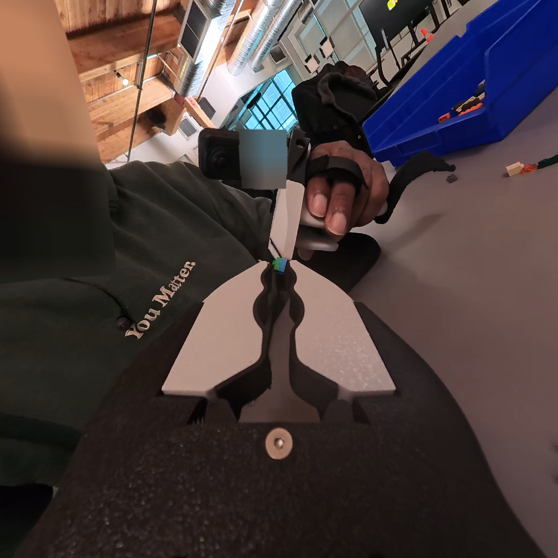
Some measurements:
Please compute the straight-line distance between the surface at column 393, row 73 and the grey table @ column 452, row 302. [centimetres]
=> roughly 582.6 centimetres
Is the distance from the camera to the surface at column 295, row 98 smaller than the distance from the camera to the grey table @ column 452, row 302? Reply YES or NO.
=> NO.
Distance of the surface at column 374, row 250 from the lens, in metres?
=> Its depth is about 0.292 metres.
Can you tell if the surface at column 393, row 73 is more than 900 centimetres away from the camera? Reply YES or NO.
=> NO.
